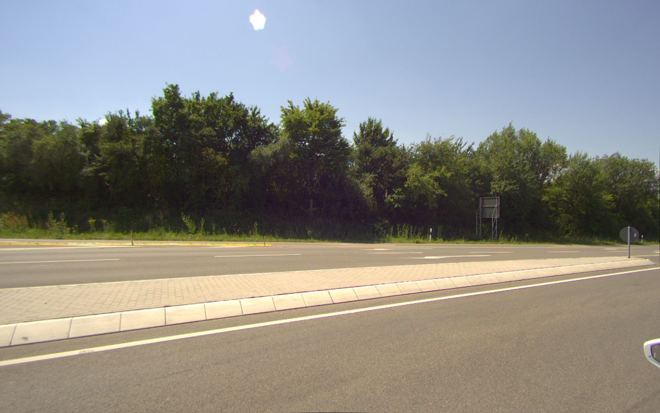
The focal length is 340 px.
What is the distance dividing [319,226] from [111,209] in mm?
15147

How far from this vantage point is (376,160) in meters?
31.7

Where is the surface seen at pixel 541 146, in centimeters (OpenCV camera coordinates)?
(2176, -622, 3530)

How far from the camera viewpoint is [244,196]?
2726 centimetres

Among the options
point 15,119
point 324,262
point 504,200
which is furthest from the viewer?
point 504,200

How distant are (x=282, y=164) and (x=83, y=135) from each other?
15.2m

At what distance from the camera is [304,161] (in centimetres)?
2612

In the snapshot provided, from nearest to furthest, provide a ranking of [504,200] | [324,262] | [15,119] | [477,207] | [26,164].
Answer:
[324,262], [26,164], [15,119], [477,207], [504,200]

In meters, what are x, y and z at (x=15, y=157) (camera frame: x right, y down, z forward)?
(-22.57, -3.49, 24.10)

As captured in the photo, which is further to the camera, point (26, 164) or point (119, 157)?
point (119, 157)

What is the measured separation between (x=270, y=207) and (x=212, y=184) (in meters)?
4.91

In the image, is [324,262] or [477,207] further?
[477,207]

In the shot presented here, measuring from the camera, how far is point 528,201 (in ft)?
136

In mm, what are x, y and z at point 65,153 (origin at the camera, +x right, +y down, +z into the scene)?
(-18957, -3783, 24051)

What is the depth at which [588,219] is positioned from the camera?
4519cm

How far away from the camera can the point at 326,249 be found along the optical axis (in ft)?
43.4

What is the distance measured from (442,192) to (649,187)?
35032 mm

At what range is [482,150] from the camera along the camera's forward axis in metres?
39.3

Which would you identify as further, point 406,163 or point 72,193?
point 406,163

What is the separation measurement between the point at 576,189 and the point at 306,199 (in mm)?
33489

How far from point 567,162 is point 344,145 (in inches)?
1244

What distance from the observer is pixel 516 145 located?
38.9 m

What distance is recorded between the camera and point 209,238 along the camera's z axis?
1850 centimetres
